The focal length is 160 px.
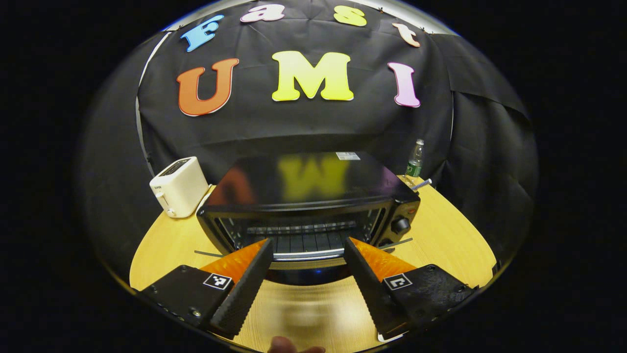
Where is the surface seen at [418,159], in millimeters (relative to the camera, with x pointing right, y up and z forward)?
(370, 85, 451)

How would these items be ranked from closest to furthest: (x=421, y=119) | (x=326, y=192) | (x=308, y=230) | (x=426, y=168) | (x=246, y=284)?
(x=246, y=284) < (x=326, y=192) < (x=308, y=230) < (x=421, y=119) < (x=426, y=168)

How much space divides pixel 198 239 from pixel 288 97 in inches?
24.36

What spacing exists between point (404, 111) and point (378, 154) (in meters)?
0.290

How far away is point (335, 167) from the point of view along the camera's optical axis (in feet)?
0.864

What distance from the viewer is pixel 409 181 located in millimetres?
490

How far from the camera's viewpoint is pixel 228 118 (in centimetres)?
51.5

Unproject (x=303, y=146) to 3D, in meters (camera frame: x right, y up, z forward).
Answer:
(-0.036, 0.157, 0.616)

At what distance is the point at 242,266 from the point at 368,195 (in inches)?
6.60

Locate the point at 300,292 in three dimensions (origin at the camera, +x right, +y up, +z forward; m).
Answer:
(-0.022, -0.223, 0.208)

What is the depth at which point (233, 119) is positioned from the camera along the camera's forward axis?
52.1 cm

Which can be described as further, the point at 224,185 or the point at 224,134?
the point at 224,134

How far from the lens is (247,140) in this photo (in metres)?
0.569

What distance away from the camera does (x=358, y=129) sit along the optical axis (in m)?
0.613

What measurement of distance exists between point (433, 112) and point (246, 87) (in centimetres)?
90.1

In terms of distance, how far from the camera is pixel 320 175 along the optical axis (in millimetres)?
241

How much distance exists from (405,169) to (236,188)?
81.0 cm

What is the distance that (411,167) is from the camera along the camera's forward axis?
1.551 feet

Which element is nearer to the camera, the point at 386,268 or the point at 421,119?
the point at 386,268

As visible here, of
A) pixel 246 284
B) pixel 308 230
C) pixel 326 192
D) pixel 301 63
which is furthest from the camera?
pixel 301 63

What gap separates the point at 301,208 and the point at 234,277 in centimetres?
11.0

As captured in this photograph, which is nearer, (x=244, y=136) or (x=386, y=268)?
(x=386, y=268)

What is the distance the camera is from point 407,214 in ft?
0.644
